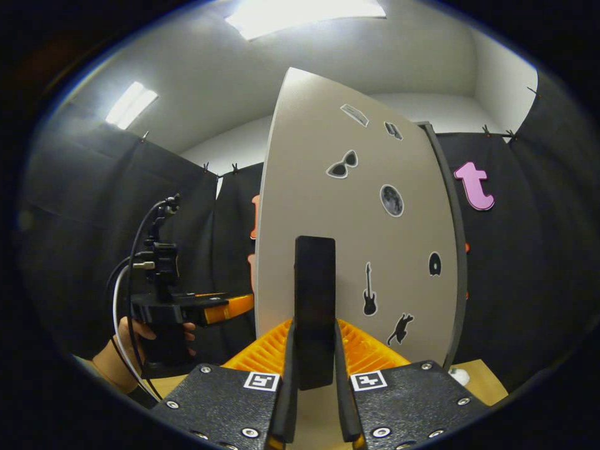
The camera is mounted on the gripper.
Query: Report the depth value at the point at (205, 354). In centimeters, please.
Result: 59.7 cm
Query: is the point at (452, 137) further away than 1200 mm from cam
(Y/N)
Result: N
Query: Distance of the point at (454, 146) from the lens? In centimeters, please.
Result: 69.7 cm
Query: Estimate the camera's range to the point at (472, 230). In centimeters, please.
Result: 61.2 cm
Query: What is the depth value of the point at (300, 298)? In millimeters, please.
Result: 120 mm
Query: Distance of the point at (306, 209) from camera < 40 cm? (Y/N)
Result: Y
